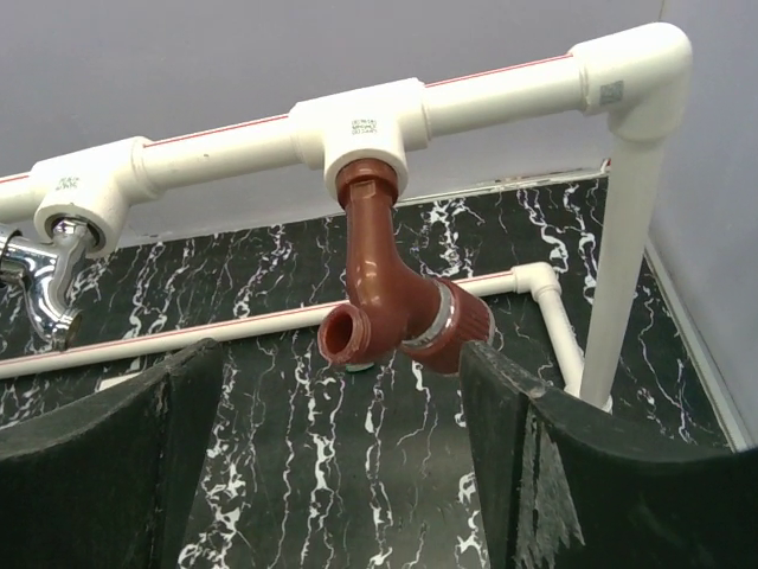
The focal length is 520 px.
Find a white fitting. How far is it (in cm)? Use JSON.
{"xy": [90, 183], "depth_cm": 24.8}
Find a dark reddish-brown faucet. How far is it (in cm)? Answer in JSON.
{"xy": [411, 313], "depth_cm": 19.1}
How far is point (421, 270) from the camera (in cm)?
69.9
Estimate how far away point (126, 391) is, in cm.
10.1
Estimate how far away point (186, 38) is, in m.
0.64
